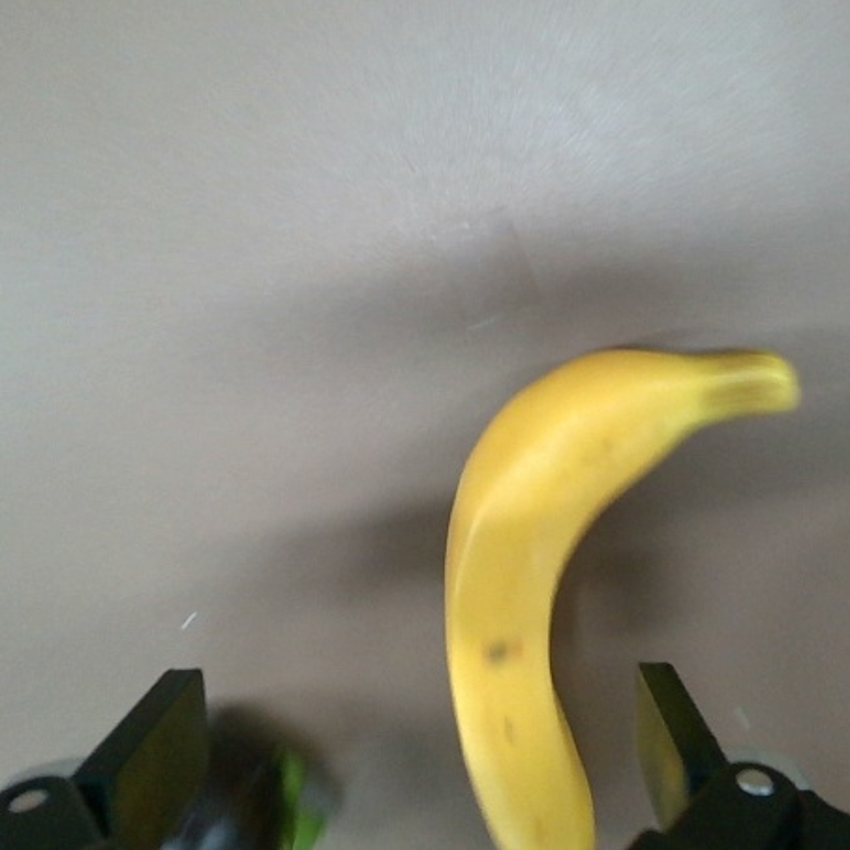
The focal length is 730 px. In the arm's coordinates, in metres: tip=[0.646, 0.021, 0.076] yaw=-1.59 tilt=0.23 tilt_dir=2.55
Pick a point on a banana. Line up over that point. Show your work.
Banana: at (575, 438)
Spot straight below the gripper: (451, 593)
Gap right in the picture ≈ 0.033 m
Gap up in the picture ≈ 0.044 m
Picture right, in the arm's axes = (cos(yaw), sin(yaw)) = (cos(-1.59), sin(-1.59)) = (-0.019, -1.000)
Picture up, in the arm's axes = (-sin(yaw), cos(yaw)) = (1.000, -0.019)
Move = gap right × picture right + gap up × picture up = 0.033 × (-0.019, -1.000) + 0.044 × (1.000, -0.019) = (0.043, -0.034) m
Target = tip + move = (0.646, 0.021) + (0.043, -0.034) = (0.689, -0.013) m
Length of the move = √(0.043² + (-0.034)²) = 0.055 m
Lined up before the move (within 0.02 m)? 0.055 ≥ 0.02, so no
